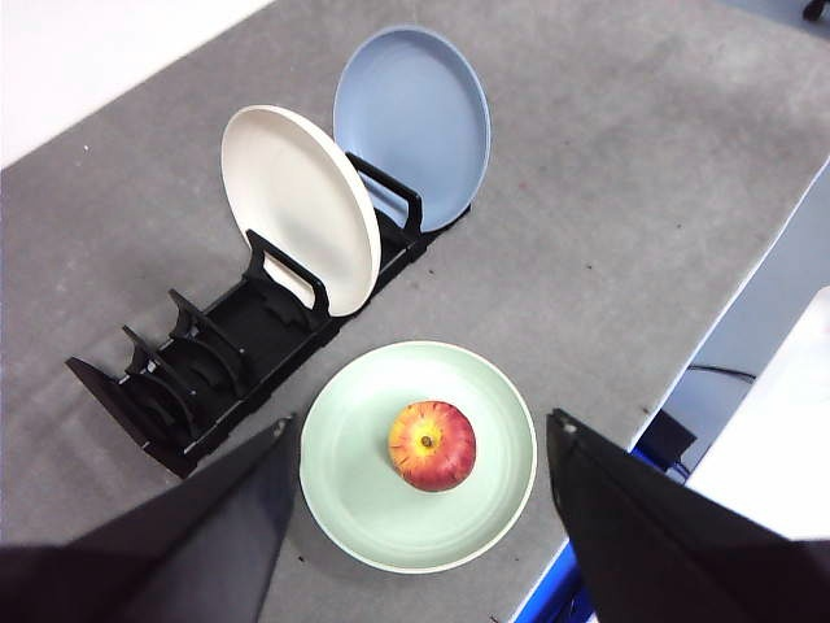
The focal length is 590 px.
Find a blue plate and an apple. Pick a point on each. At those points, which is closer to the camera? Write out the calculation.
Blue plate: at (410, 104), depth ≈ 60.5 cm
Apple: at (431, 434), depth ≈ 45.7 cm
Depths: 45.7 < 60.5
Closer to the camera: apple
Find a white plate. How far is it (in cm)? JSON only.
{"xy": [295, 191], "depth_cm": 54.8}
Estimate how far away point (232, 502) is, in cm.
9.6
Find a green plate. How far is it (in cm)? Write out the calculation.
Pixel: (402, 528)
Edges: (418, 342), (418, 573)
Size in the image = 573 - 342 = 231 px
Real size ≈ 19.7 cm
Distance from the camera = focal length * real size / size in the image = 590 * 19.7 / 231 = 50.3 cm
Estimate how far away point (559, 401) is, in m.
0.54
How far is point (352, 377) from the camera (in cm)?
54.3
